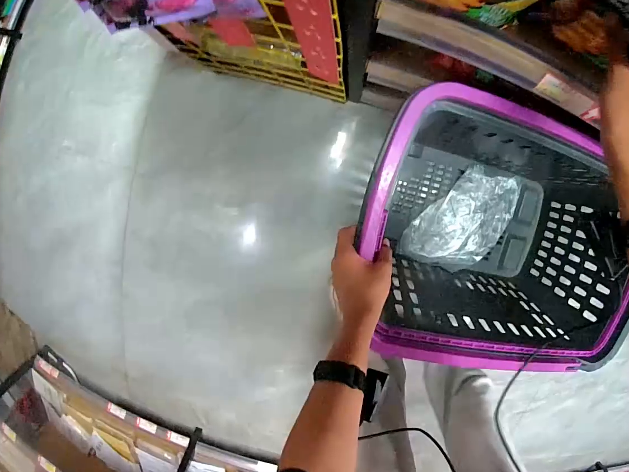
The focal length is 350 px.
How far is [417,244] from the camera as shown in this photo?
893 mm

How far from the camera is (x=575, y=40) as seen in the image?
0.227 m

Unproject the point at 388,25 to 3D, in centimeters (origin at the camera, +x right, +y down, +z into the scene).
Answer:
(6.6, -22.3, 31.0)

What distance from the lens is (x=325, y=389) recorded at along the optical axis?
0.358 meters

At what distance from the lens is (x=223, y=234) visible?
3.376 feet

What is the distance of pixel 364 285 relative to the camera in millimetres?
450

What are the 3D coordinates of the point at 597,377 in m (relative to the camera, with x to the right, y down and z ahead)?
(1.160, 0.631, 0.998)

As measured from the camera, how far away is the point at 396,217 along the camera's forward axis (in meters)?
0.891

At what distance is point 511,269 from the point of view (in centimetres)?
88.4

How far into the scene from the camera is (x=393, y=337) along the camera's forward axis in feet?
1.697

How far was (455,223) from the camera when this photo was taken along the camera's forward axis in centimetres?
86.6
